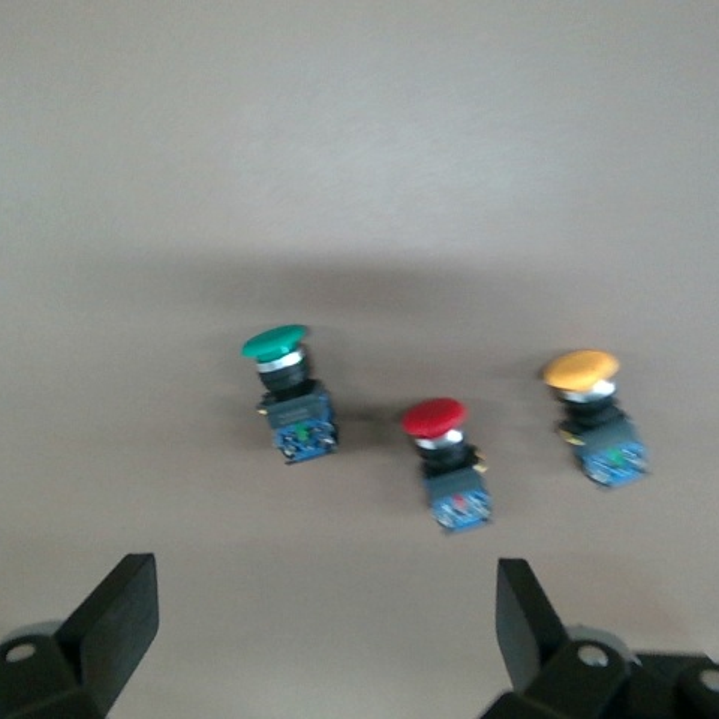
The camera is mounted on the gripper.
How far are the tips of the gripper jaws from the green-capped button in cm? Leave out the unit. 19.1
